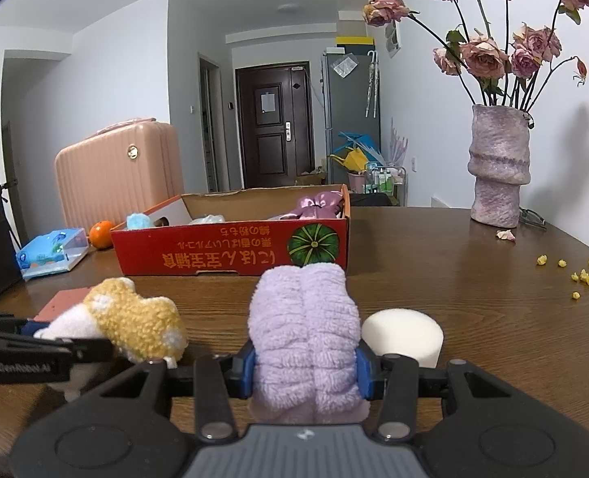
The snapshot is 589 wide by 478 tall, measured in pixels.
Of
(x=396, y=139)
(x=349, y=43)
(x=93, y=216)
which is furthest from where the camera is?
(x=349, y=43)

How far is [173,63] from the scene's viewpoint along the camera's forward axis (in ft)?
8.205

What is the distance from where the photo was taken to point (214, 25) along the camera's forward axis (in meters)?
3.383

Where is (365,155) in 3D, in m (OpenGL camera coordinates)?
(0.621, 0.749, -2.574)

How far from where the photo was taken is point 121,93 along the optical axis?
8.080 feet

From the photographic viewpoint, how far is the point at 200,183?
3.413m

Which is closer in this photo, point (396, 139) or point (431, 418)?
point (431, 418)

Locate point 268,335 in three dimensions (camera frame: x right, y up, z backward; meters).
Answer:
(-0.011, -0.039, -0.118)

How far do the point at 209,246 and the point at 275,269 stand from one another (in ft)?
0.723

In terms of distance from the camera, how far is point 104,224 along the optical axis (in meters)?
0.534

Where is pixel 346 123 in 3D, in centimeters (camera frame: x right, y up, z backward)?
(51.4, 118.8, -289.5)

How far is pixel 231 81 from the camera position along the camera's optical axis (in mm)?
4284

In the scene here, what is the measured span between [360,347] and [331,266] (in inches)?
2.16

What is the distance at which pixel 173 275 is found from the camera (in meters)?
0.387

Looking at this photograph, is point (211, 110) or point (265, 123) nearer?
point (211, 110)

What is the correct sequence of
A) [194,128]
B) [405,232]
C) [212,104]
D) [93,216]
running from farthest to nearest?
1. [212,104]
2. [194,128]
3. [93,216]
4. [405,232]

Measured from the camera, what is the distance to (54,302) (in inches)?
10.43

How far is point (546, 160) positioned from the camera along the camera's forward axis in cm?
53.5

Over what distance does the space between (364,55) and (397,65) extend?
87.2 centimetres

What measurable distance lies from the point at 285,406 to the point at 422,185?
1779 mm

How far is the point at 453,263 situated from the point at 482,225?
0.234m

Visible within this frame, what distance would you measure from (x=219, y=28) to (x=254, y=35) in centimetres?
56.6

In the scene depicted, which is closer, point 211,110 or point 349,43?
point 349,43
